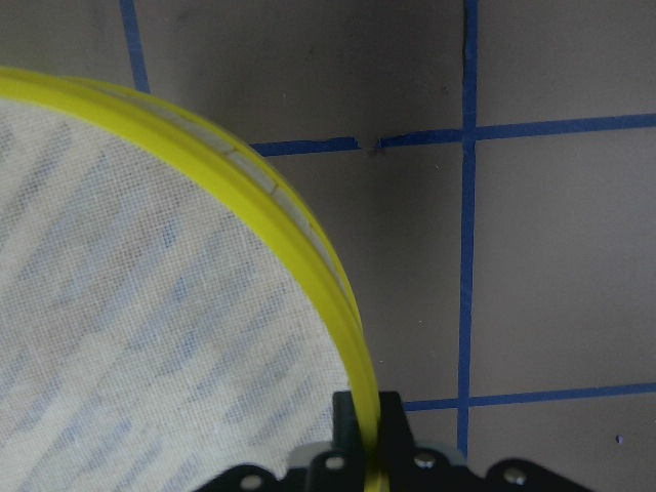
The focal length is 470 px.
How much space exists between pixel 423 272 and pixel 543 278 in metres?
0.101

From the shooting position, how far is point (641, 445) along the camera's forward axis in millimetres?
451

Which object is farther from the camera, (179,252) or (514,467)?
(179,252)

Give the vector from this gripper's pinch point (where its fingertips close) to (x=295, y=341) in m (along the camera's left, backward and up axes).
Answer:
(0.024, -0.005, 0.026)

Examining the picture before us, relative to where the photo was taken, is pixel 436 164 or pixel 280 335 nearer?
pixel 280 335

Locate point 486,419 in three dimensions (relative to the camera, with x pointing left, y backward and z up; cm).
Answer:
(-14.1, -43.8, -16.4)

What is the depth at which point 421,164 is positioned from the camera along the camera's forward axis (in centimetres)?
36.4

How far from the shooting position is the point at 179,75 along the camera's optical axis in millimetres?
341

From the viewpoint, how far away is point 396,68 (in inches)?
13.48

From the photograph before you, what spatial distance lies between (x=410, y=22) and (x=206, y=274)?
258mm

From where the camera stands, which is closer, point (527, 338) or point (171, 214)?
point (171, 214)

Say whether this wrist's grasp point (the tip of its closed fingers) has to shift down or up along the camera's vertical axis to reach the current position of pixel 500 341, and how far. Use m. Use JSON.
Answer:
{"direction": "down", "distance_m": 0.026}

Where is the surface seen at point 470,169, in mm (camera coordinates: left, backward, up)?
(-106, -366, 57)

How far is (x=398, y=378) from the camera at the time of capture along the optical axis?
0.423 metres

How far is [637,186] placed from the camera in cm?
37.3

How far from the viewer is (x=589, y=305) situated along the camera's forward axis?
1.326 ft

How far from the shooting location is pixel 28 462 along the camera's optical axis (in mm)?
184

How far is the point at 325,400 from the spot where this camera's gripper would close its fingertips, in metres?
0.016

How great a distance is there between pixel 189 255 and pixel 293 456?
7.3 centimetres

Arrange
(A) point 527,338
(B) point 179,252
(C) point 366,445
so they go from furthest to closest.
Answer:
(A) point 527,338 → (B) point 179,252 → (C) point 366,445

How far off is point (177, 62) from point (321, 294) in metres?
0.279

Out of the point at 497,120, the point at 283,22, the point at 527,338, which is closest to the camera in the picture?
the point at 283,22

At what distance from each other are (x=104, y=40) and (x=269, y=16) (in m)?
0.118

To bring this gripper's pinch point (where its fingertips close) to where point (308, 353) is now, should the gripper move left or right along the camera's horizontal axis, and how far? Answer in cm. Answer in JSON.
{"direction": "left", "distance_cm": 2.0}

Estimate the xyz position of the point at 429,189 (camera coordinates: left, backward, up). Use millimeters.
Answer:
(-75, -370, 42)

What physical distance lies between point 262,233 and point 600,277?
1.210 ft

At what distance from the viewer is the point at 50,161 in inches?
5.87
